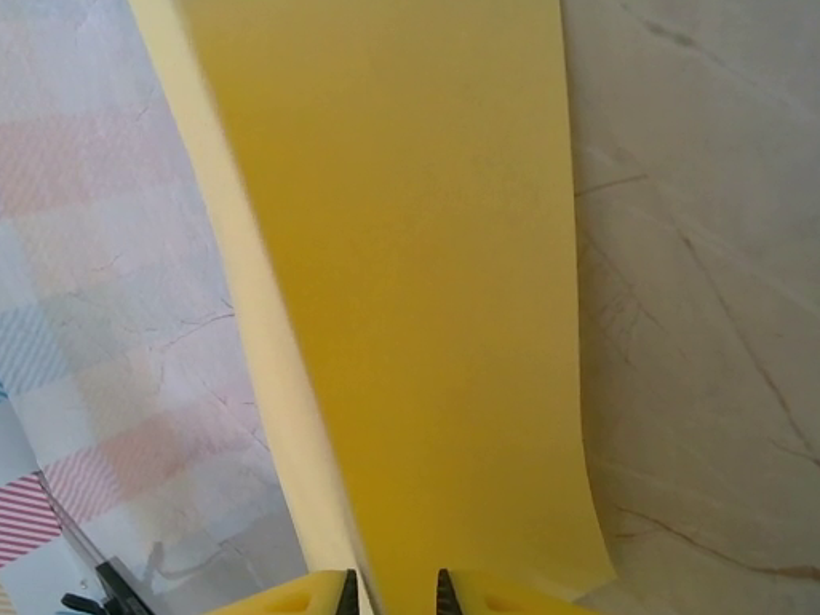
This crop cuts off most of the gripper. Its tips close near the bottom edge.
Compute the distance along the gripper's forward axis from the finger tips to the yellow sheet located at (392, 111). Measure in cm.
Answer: 1.0 cm.
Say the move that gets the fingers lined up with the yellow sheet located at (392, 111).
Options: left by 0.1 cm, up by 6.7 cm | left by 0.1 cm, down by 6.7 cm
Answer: left by 0.1 cm, up by 6.7 cm
